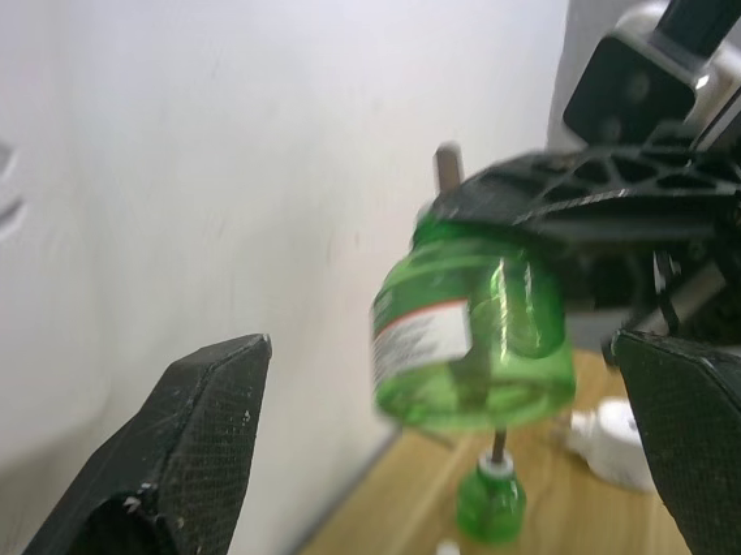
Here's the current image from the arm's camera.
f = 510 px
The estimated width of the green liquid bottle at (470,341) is 1.6 inches.
